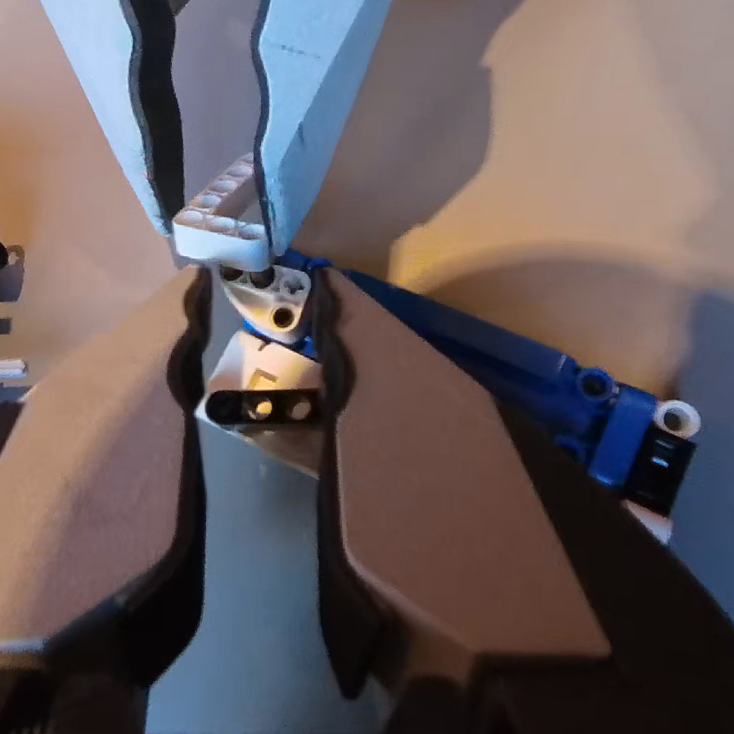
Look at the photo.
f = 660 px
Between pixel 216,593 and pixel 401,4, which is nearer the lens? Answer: pixel 216,593
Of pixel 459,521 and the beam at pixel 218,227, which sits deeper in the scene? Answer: the beam at pixel 218,227
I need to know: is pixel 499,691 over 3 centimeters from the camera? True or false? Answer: true
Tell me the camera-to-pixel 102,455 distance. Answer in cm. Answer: about 8 centimeters
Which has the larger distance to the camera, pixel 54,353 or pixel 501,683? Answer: pixel 54,353
